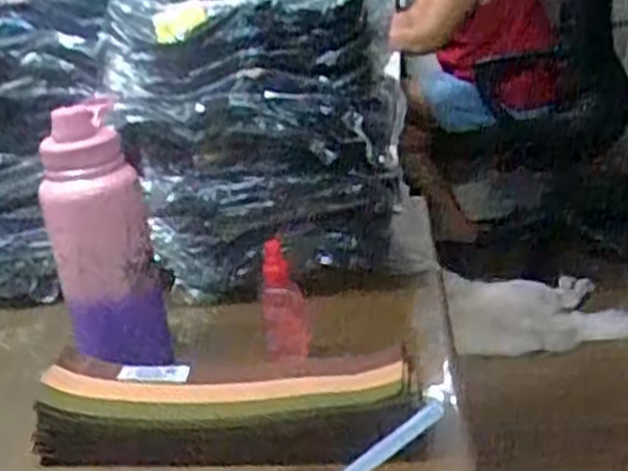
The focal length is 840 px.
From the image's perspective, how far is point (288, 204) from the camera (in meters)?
0.88

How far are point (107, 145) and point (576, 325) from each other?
1766 millimetres

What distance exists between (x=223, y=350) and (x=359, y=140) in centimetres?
33.0

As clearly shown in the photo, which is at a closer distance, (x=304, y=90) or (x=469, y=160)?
(x=304, y=90)

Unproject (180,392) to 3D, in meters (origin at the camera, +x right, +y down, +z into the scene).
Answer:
(-0.108, 0.127, 0.677)

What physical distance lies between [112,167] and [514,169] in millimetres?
2257

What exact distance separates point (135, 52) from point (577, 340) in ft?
5.70

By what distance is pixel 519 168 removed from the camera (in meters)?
2.86

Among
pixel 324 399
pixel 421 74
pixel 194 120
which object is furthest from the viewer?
pixel 421 74

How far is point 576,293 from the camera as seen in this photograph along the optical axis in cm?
243.3

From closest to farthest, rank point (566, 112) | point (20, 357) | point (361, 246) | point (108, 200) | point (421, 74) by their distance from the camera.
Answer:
point (108, 200) < point (361, 246) < point (20, 357) < point (421, 74) < point (566, 112)

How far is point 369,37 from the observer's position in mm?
870

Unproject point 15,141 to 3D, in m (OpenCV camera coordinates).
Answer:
(-0.344, -0.109, 0.957)

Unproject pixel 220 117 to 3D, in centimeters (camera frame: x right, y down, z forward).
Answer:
(-9.4, -11.9, 84.3)

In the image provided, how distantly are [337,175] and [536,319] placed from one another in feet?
5.03

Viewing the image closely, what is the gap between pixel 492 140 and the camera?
266.7cm

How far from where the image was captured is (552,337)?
7.457ft

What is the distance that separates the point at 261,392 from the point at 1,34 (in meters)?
0.53

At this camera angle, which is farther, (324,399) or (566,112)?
(566,112)

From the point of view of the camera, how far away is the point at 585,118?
2787 mm

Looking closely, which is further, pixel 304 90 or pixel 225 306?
pixel 225 306

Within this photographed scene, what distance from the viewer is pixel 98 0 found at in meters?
0.93

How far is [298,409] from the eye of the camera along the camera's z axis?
63.2cm
